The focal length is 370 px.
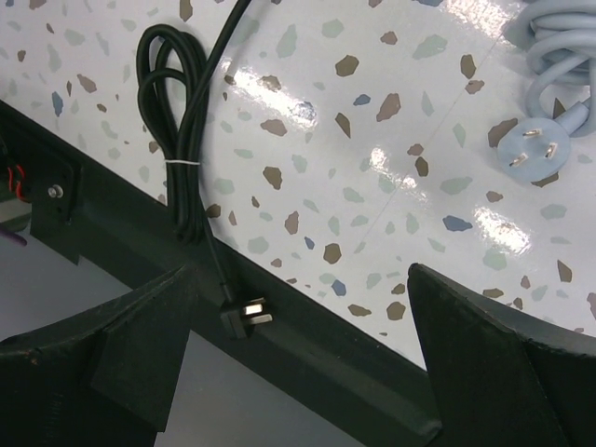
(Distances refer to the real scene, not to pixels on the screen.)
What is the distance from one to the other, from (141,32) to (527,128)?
27.9cm

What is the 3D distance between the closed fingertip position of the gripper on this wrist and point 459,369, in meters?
0.069

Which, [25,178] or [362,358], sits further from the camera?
[25,178]

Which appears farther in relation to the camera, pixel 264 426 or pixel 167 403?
pixel 264 426

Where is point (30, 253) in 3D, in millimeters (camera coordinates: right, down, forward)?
(-317, 28, 417)

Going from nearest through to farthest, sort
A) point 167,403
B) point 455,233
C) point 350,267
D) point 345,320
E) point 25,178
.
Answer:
1. point 167,403
2. point 455,233
3. point 350,267
4. point 345,320
5. point 25,178

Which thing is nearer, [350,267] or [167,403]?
[167,403]

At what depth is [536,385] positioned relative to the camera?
0.067 m

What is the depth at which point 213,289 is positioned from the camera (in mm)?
346

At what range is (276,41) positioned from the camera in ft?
0.822

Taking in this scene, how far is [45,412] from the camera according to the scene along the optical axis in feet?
0.209

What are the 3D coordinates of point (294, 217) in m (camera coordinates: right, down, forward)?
(-0.009, -0.010, 0.298)

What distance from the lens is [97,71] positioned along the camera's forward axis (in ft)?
0.999

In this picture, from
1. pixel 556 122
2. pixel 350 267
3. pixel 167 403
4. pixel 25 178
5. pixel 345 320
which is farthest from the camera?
pixel 25 178

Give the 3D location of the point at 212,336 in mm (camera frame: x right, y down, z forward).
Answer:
(-94, 109, 370)

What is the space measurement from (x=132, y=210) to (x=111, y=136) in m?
0.070

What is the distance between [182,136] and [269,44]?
9.3 centimetres

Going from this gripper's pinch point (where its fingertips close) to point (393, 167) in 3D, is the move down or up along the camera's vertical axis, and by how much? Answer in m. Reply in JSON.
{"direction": "up", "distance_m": 0.062}

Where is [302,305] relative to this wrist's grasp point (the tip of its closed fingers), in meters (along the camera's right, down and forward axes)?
(-0.001, 0.050, 0.177)

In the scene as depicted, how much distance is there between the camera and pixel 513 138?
0.210 metres

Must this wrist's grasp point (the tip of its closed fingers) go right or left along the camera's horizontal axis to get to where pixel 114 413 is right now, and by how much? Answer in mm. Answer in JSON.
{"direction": "left", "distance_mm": 44}

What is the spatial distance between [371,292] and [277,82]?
17.9 cm

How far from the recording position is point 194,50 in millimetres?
262

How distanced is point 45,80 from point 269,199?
0.233 meters

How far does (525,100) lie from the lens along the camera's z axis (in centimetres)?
21.7

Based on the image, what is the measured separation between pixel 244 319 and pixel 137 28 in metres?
0.248

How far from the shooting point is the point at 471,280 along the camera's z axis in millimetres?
271
